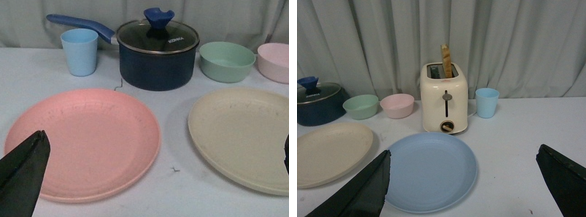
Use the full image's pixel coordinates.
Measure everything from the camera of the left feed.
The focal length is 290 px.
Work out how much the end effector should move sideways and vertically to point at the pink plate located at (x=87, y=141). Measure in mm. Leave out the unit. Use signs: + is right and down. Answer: -81, 250
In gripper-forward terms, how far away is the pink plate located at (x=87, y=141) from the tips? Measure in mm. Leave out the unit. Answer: 260
